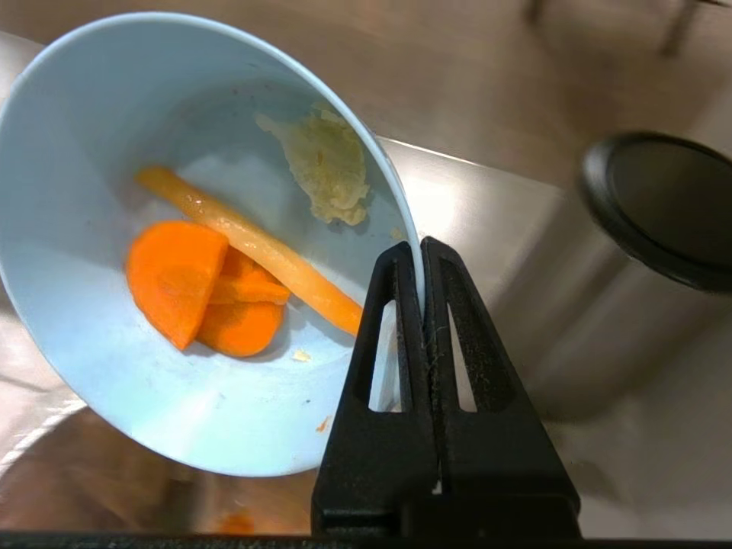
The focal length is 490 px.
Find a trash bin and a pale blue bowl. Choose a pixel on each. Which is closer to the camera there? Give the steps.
Trash bin: at (669, 239), depth: about 42.4 cm
Pale blue bowl: at (140, 94), depth: about 14.3 cm
Comparison: 14.3 < 42.4
Closer to the camera: pale blue bowl
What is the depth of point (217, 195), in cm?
17.0
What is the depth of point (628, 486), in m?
0.596
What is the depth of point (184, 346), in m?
0.171
